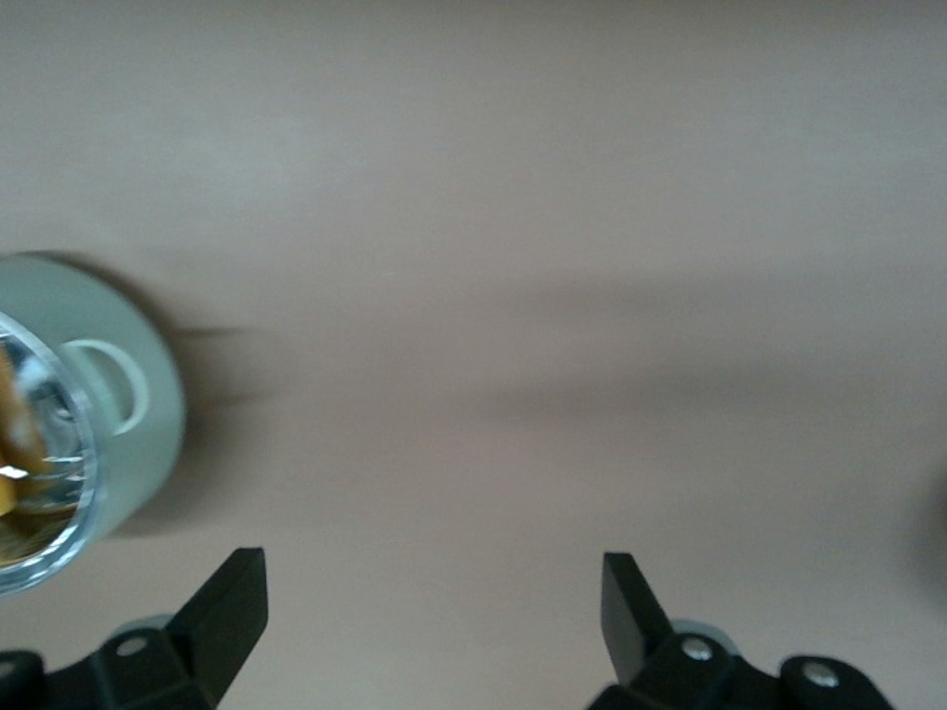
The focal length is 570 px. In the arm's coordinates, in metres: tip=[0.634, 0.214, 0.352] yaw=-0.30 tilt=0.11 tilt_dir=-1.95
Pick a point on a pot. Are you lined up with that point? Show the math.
Pot: at (135, 429)
Going straight down, the gripper lands at: (464, 336)
Offset right in the image ≈ -0.240 m
Offset up in the image ≈ -0.048 m
Image right, in the arm's axes = (cos(yaw), sin(yaw)) = (cos(-0.30), sin(-0.30)) = (0.955, -0.296)
Image up, in the arm's axes = (-sin(yaw), cos(yaw)) = (0.296, 0.955)
Move = offset right · image right + offset up · image up = -0.240 · (0.955, -0.296) + (-0.048) · (0.296, 0.955) = (-0.243, 0.025) m
Goal = tip + move = (0.634, 0.214) + (-0.243, 0.025) = (0.391, 0.239) m
Length of the move = √((-0.243)² + 0.025²) = 0.244 m
Lined up (within 0.02 m)? 0.244 ≥ 0.02, so no
